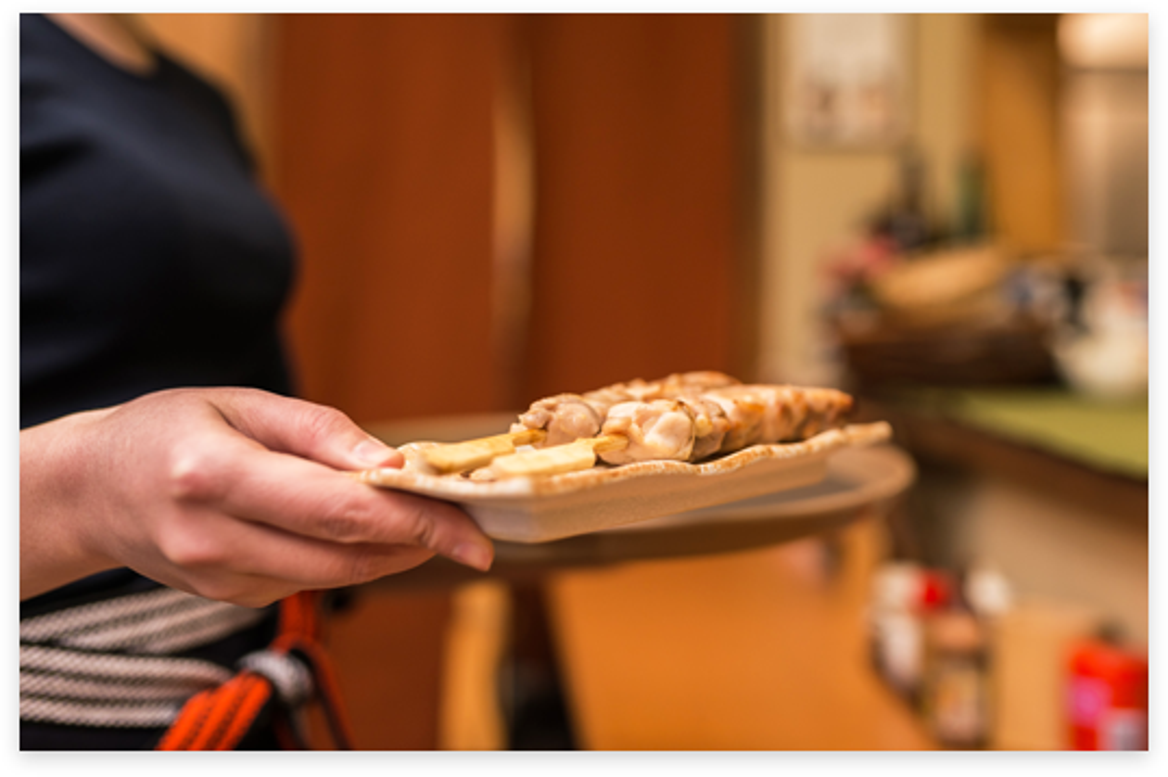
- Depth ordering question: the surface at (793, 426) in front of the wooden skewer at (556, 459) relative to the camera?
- No.
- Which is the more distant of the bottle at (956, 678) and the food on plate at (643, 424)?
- It's the bottle.
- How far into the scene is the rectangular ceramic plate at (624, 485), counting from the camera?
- Approximately 0.463 m.
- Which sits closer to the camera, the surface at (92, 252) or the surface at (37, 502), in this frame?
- The surface at (37, 502) sits closer.
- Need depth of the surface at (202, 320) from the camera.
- About 0.783 m.
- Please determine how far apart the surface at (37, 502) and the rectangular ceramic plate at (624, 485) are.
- Close to 0.263 m.
